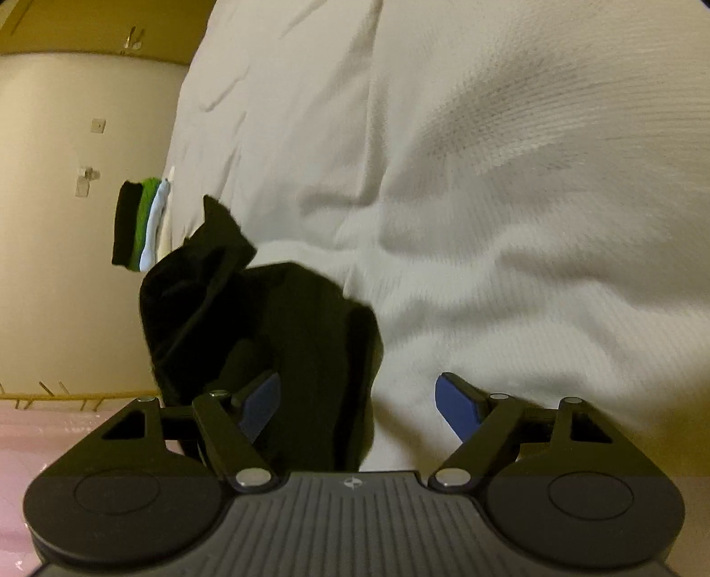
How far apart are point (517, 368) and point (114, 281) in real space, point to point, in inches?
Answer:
81.8 in
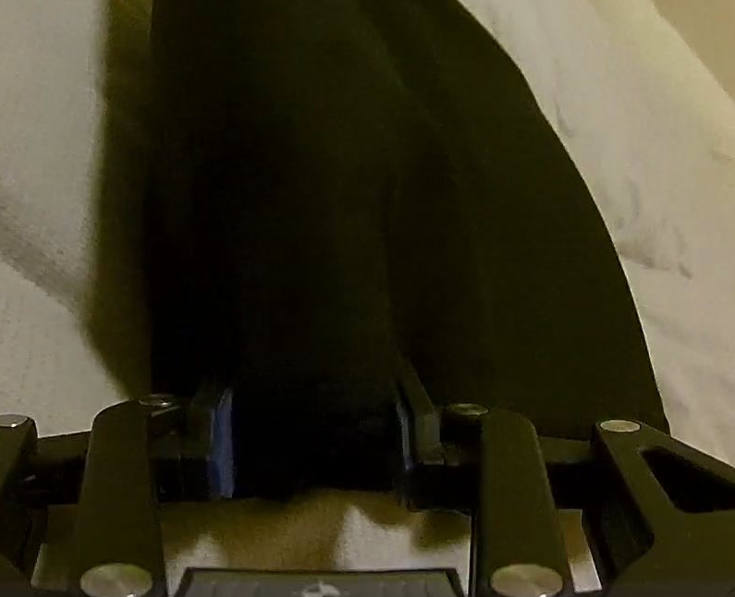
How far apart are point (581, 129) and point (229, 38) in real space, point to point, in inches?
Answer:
16.6 in
